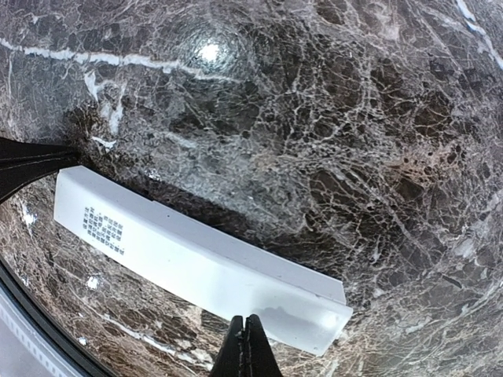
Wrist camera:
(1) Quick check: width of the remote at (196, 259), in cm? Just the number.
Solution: 3.4
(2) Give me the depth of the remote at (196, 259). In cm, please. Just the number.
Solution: 10.3
